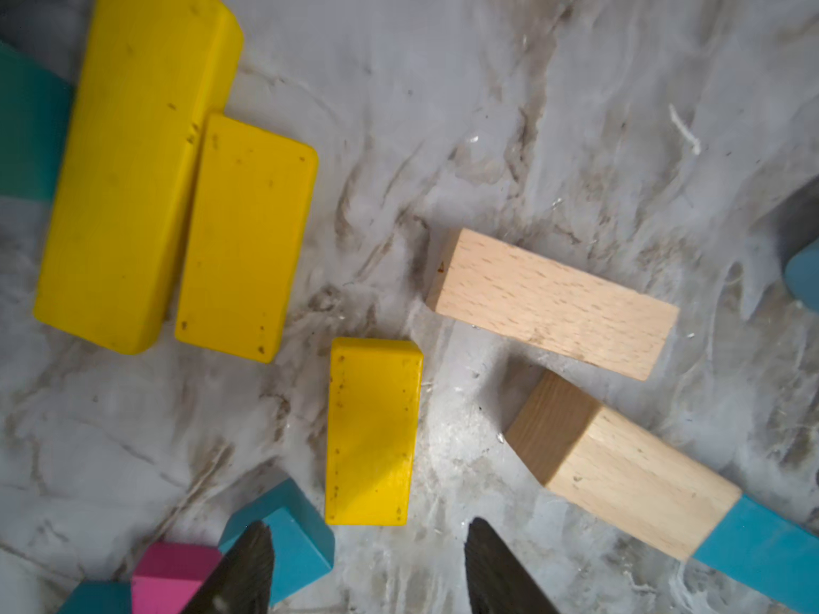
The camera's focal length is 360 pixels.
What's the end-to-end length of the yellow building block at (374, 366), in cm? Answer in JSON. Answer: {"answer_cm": 6.0}
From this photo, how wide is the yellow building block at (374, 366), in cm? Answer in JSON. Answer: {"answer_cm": 2.8}
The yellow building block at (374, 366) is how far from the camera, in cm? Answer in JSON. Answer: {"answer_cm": 11.0}
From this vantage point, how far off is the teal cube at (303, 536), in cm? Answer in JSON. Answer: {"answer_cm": 12.2}
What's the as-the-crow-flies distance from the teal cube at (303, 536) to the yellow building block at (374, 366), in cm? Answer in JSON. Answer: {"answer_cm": 6.1}
